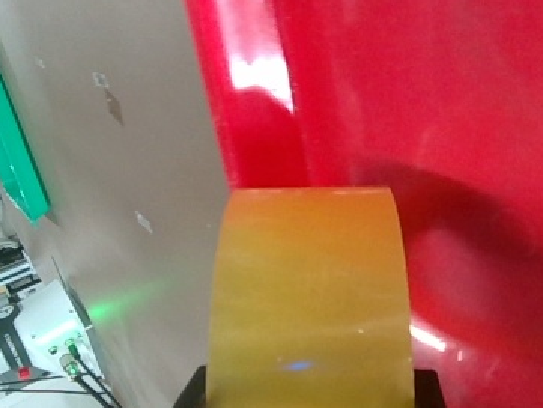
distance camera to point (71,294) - 49 inches.
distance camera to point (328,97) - 9 inches.
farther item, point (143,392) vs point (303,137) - Point (143,392).
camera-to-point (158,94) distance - 15 inches.
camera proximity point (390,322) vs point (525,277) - Point (390,322).
